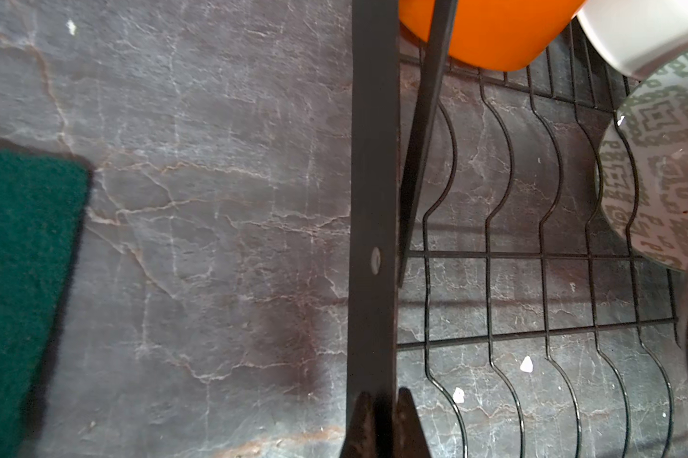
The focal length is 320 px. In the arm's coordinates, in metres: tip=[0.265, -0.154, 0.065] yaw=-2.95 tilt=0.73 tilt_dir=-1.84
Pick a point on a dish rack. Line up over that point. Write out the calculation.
Dish rack: pixel (512, 311)
Going straight down, the gripper lands at: (380, 411)
Offset right in the picture ~ 0.106 m
Offset up in the picture ~ 0.019 m
Picture right, in the arm's axes = (cos(yaw), sin(yaw)) = (cos(-2.95), sin(-2.95)) = (-0.982, -0.190)
Picture up, in the arm's axes = (-sin(yaw), cos(yaw)) = (0.190, -0.982)
Move = offset right * picture right + offset up * picture up = 0.106 * (-0.982, -0.190) + 0.019 * (0.190, -0.982) = (-0.100, -0.039) m
New position = tip + move = (0.265, -0.154) + (-0.100, -0.039) = (0.165, -0.193) m
Length of the move = sqrt((-0.100)**2 + (-0.039)**2) = 0.107 m
Lined up before the move (within 0.02 m)? 0.107 >= 0.02, so no
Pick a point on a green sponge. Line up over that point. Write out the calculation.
Green sponge: pixel (5, 201)
Going straight down, the gripper lands at: (380, 411)
Offset right in the picture ~ -0.116 m
Offset up in the picture ~ 0.060 m
Picture right, in the arm's axes = (cos(yaw), sin(yaw)) = (cos(-2.95), sin(-2.95)) = (-0.982, -0.190)
Picture up, in the arm's axes = (-sin(yaw), cos(yaw)) = (0.190, -0.982)
Move = offset right * picture right + offset up * picture up = -0.116 * (-0.982, -0.190) + 0.060 * (0.190, -0.982) = (0.125, -0.037) m
New position = tip + move = (0.265, -0.154) + (0.125, -0.037) = (0.390, -0.191) m
Length of the move = sqrt(0.125**2 + (-0.037)**2) = 0.130 m
Lined up before the move (within 0.02 m)? 0.130 >= 0.02, so no
